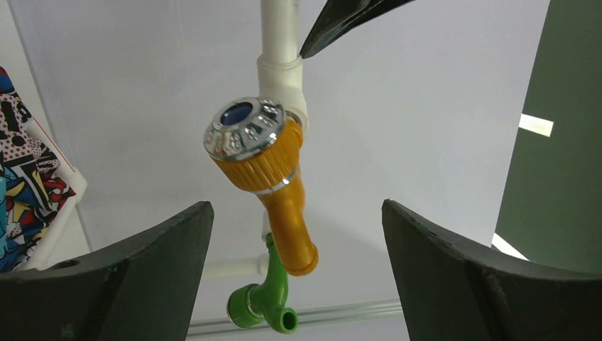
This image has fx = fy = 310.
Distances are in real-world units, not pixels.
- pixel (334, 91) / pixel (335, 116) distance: 5 cm.
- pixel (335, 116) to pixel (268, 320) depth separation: 34 cm.
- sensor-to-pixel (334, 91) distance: 60 cm.
